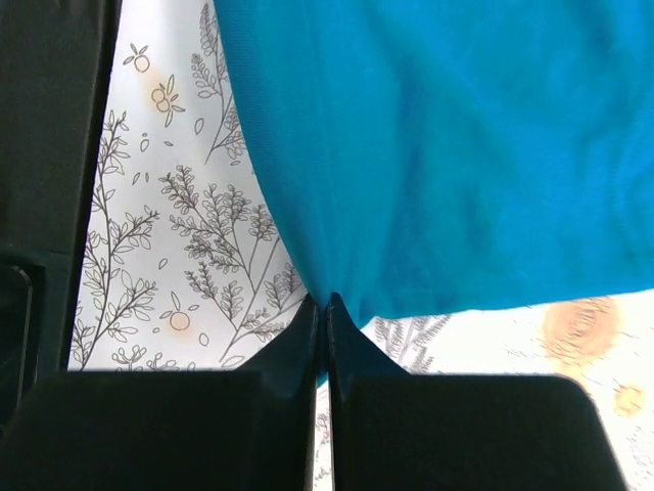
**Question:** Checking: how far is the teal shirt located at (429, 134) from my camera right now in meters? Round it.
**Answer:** 0.16

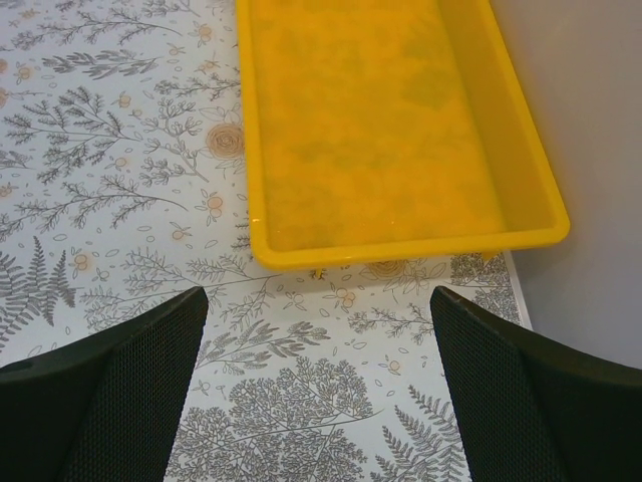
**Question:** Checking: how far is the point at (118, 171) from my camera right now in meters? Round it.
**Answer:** 0.35

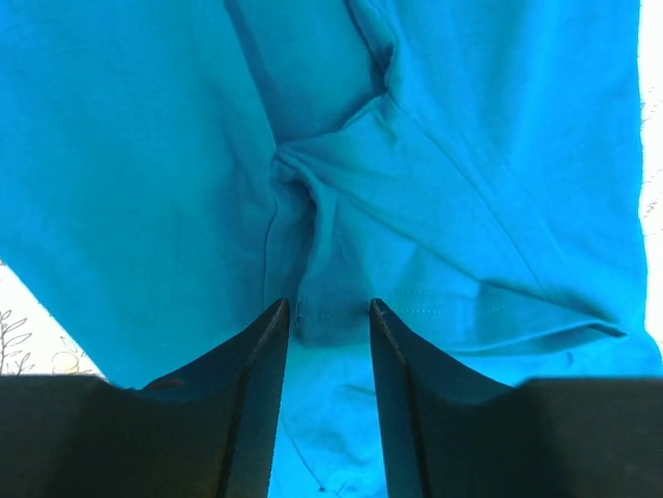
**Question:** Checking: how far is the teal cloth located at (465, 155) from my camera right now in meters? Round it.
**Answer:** 0.14

